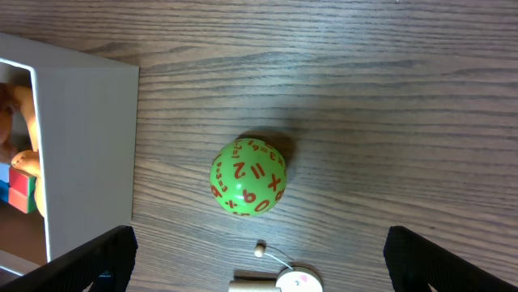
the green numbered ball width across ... 61 mm
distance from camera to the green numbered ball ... 197 mm
